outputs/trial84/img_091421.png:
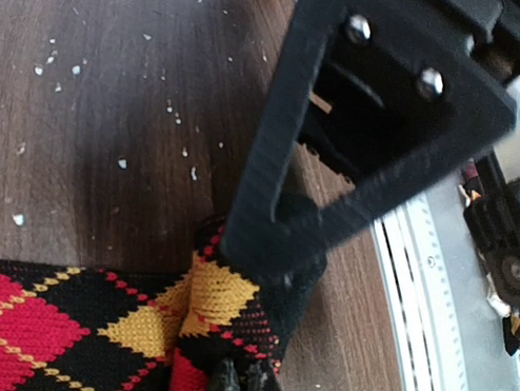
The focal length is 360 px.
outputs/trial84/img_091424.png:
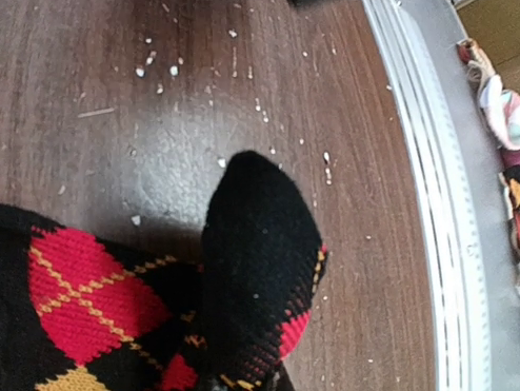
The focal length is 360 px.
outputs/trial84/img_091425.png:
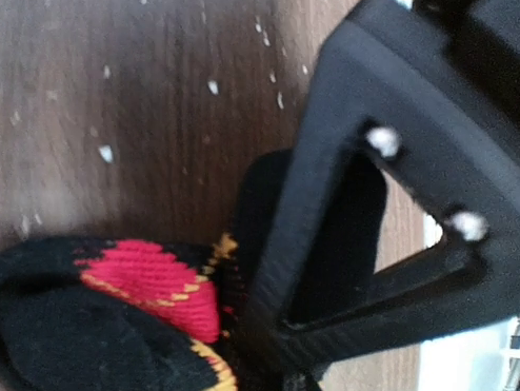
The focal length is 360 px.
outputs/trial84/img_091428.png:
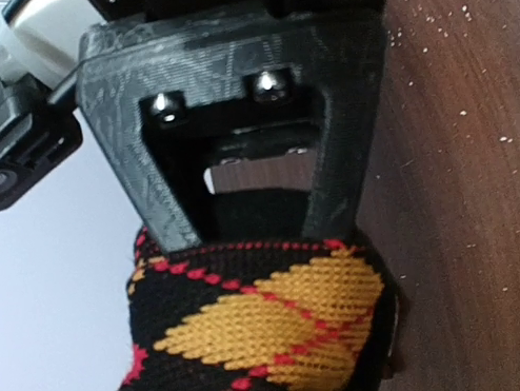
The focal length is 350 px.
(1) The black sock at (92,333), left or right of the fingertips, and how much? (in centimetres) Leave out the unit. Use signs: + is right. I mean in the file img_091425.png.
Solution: -3.0
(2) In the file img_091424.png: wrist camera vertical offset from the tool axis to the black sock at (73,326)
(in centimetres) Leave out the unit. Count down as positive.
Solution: -2.0
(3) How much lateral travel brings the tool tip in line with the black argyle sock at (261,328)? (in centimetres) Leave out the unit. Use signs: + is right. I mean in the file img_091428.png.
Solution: 0.3
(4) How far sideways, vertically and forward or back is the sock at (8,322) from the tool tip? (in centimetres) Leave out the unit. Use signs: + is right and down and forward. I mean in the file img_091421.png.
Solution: (-5.8, -2.7, -1.2)
